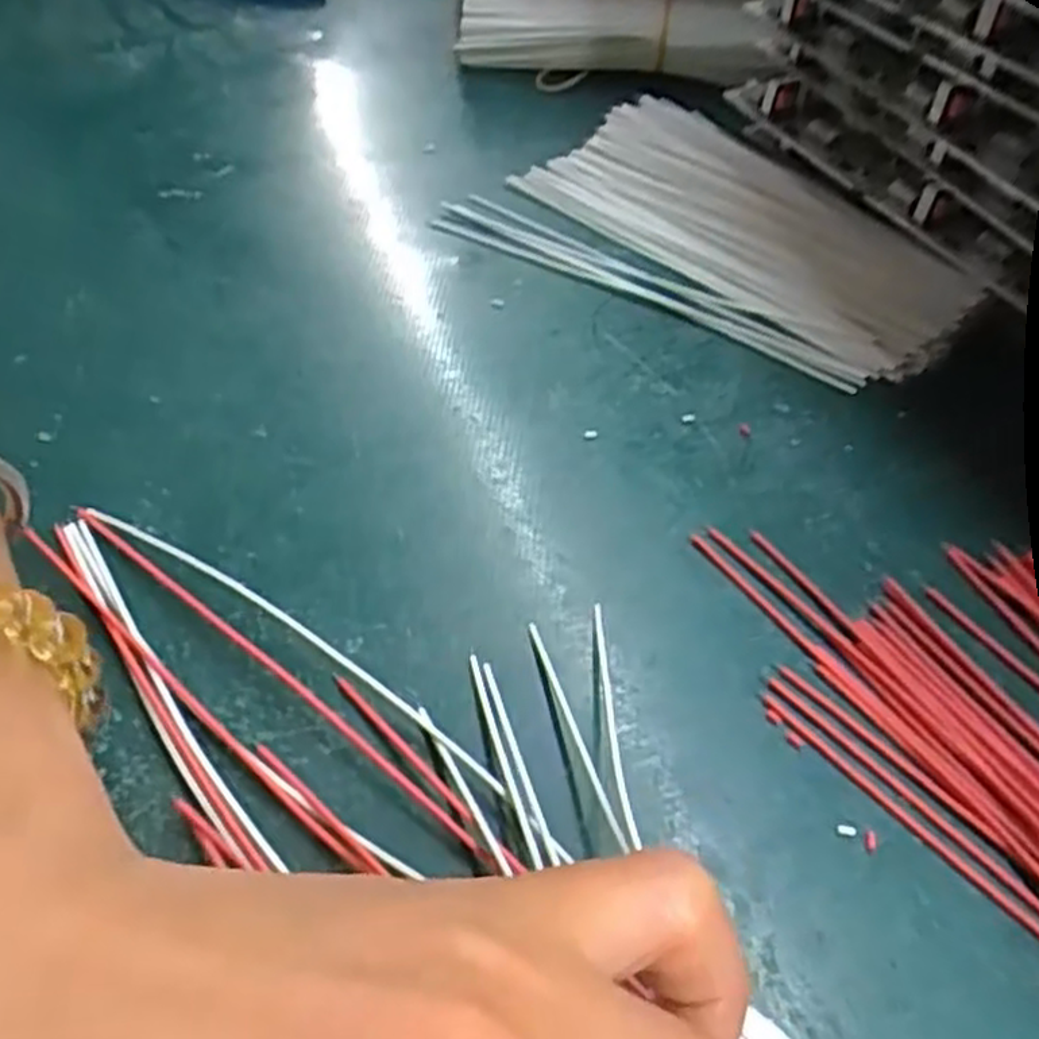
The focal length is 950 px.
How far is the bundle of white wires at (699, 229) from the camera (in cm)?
29.0
